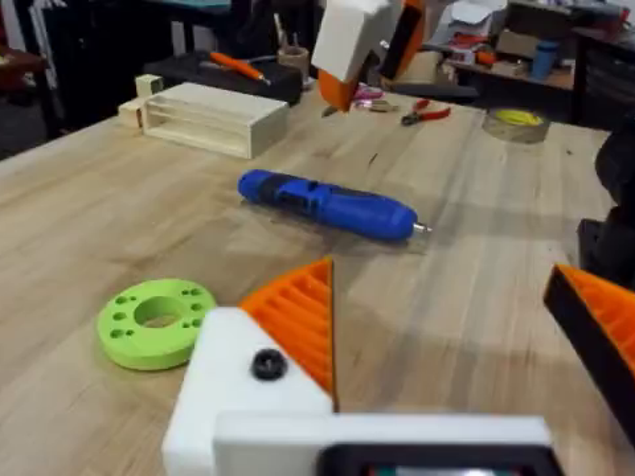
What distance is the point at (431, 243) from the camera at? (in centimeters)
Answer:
51.6 centimeters
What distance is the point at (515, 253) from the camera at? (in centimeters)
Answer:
51.0 centimeters
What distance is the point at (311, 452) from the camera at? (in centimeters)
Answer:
9.7 centimeters
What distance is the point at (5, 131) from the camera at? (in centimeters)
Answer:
293.7 centimeters
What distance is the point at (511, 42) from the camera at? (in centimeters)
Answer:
225.8 centimeters
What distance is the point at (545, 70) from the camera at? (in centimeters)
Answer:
218.0 centimeters
